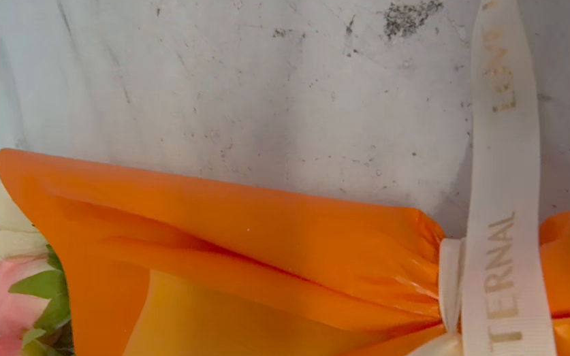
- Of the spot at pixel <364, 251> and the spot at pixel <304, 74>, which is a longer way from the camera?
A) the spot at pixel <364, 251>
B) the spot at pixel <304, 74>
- B
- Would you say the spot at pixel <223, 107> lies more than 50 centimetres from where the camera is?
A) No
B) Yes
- A
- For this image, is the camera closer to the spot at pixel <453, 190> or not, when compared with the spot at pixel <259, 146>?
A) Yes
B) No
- A
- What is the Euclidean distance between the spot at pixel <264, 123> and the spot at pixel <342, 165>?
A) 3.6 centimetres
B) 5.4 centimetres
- B
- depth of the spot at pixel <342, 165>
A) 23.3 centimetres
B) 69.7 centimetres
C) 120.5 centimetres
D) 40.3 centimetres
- A
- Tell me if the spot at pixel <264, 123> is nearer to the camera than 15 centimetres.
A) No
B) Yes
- A
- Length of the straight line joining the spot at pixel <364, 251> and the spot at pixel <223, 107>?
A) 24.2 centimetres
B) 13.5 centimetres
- B
